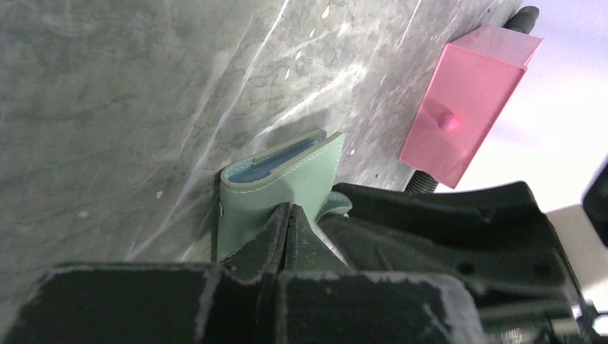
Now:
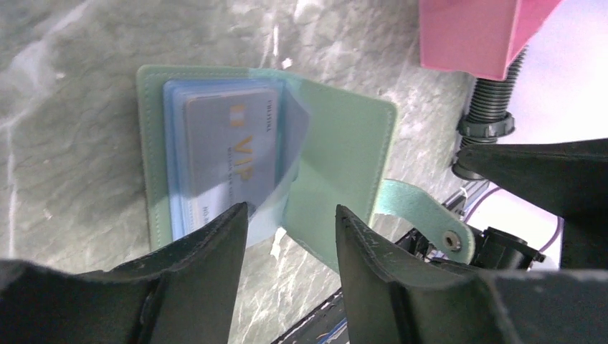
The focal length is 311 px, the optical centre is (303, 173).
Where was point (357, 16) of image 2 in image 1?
[391, 123]
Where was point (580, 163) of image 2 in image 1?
moved
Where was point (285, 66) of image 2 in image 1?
[351, 154]
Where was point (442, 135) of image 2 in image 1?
hidden
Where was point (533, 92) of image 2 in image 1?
hidden
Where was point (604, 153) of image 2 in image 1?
moved
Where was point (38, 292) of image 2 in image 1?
on the gripper
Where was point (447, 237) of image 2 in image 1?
moved
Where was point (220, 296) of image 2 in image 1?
on the gripper
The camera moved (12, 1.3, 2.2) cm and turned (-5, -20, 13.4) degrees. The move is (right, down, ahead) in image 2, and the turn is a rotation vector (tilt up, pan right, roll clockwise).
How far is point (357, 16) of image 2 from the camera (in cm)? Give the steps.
Same point in image 1: (391, 123)
Lens distortion: small
Without the rotation = (391, 123) rotated by (5, 20, -13.4) degrees = (508, 45)
Shift in x = 508 - 357 = 151 px
Pixels from centre = 508 - 303 = 205 px
Depth = (focal length * move right - pixels from centre * move ahead) / shift = (311 * 12 - 205 * 2.2) / 151 = (3732 - 451) / 151 = 3281 / 151 = 21.7 cm
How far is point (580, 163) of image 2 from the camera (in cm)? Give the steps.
Same point in image 1: it moved, so can't triangulate
Depth by eye: about 14.8 cm
